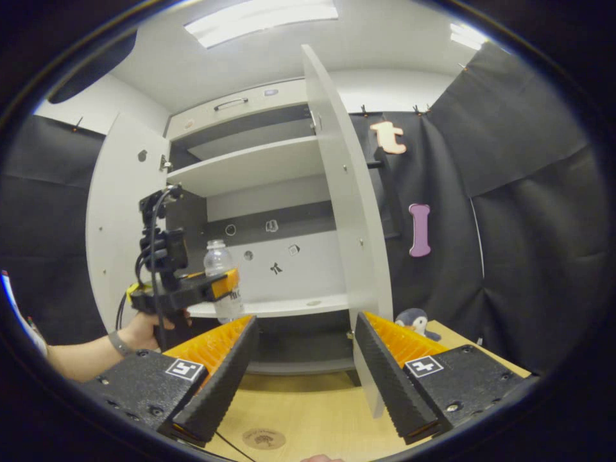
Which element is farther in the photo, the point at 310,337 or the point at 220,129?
the point at 310,337

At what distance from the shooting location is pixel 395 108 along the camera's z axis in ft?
3.413

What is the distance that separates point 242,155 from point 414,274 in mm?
920

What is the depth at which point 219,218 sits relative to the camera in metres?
0.740

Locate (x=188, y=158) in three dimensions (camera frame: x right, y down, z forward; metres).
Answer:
(-0.423, -0.298, 0.605)

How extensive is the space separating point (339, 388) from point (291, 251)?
0.542 m

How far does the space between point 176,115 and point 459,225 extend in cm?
135.6

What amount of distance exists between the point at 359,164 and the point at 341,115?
0.075m

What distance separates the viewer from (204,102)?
0.503 meters

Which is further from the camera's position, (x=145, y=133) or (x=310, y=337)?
(x=310, y=337)

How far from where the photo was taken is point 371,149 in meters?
0.975

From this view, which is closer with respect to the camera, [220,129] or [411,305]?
[220,129]

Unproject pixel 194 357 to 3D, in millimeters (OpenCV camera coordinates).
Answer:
(-60, 76, 78)

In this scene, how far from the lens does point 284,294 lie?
70.4 cm

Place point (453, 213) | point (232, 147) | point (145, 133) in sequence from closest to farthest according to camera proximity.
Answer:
point (145, 133)
point (232, 147)
point (453, 213)

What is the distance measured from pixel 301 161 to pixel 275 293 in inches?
20.36

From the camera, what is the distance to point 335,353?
1.751 ft

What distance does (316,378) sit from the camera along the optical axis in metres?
0.485

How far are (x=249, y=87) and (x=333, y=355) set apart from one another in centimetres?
100.5

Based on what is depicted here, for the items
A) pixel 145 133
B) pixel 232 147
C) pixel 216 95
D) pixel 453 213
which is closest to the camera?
pixel 145 133

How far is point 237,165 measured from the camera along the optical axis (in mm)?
520

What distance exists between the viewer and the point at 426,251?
0.881m

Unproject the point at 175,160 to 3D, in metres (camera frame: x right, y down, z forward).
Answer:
(-0.424, -0.264, 0.527)
